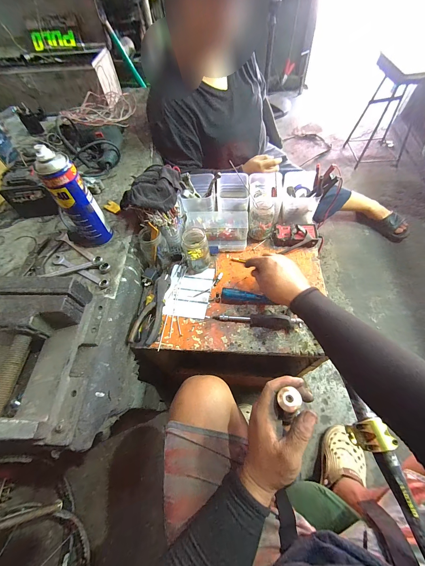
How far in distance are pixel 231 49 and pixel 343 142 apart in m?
1.325

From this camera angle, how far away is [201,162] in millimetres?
820

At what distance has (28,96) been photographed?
2.972 feet

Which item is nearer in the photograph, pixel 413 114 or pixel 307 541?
pixel 307 541

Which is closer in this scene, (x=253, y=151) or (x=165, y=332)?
(x=165, y=332)

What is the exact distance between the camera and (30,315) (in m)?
0.396

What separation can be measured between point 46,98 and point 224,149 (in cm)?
69.4

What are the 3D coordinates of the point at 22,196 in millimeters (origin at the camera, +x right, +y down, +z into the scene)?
(-464, -213, 587)

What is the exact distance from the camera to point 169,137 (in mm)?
723

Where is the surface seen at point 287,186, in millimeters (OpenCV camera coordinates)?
(209, -269, 671)

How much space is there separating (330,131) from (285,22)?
2.508 feet

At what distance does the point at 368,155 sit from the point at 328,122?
0.472m

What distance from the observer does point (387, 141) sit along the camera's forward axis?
163.3 centimetres

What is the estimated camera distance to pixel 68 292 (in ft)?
1.358

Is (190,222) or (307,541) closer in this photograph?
(307,541)

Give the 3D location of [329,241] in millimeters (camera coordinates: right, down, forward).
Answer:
(605, -216, 1237)

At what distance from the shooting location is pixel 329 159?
1.554 metres

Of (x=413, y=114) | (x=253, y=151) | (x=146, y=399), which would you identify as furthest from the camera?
(x=413, y=114)

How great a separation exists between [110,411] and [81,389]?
0.238ft

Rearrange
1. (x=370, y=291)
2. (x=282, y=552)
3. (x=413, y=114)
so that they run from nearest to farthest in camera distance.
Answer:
(x=282, y=552) < (x=370, y=291) < (x=413, y=114)

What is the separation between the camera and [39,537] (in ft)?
2.378

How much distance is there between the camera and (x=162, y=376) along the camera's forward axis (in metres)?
0.800

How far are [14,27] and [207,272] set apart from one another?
1.344 metres
